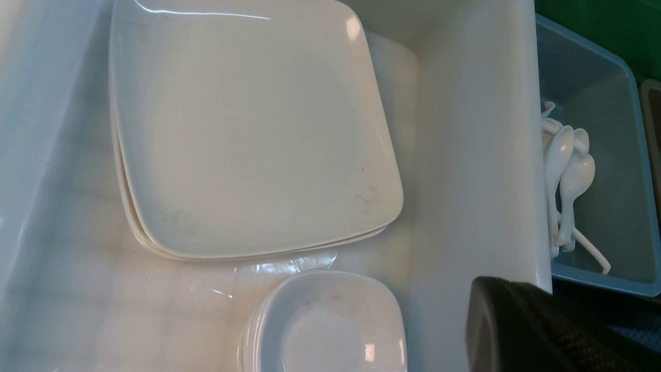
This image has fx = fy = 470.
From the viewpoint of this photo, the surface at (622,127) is fifty-nine centimetres away.
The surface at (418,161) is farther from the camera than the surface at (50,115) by fifteen centimetres.
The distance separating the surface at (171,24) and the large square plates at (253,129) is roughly eleven centimetres.
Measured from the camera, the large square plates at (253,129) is forty-one centimetres away.
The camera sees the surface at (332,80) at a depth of forty-six centimetres.
